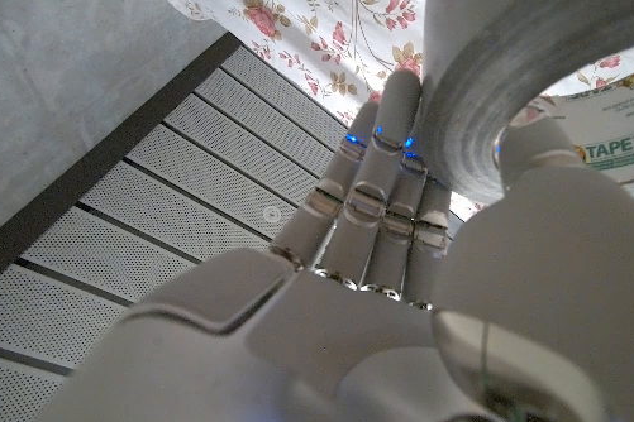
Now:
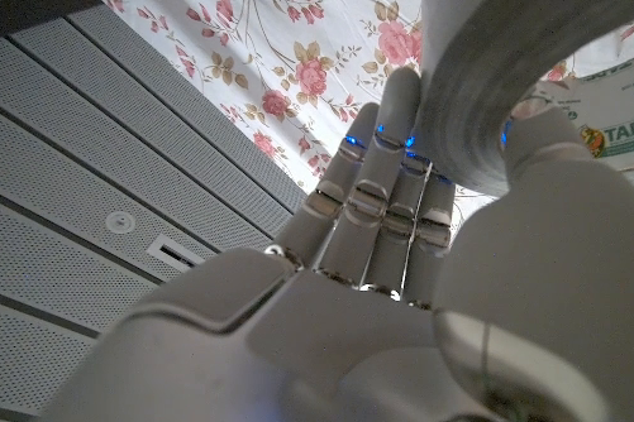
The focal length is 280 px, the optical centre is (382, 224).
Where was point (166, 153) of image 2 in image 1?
[290, 155]
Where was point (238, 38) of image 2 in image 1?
[348, 56]
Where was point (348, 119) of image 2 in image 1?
hidden
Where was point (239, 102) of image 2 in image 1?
[351, 107]
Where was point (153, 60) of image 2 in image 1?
[274, 81]
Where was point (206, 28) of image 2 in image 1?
[325, 54]
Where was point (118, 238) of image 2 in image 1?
[268, 224]
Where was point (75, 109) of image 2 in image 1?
[233, 133]
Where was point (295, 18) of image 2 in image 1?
[392, 27]
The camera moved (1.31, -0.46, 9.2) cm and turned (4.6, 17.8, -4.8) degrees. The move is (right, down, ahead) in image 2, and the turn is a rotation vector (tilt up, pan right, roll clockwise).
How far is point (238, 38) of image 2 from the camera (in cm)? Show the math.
In image 1: (348, 56)
Lens distortion: small, but non-square pixels can throw off triangulation
Estimated depth ≈ 43.1 cm
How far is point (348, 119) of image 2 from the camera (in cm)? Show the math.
In image 1: hidden, so can't triangulate
Estimated depth ≈ 49.9 cm
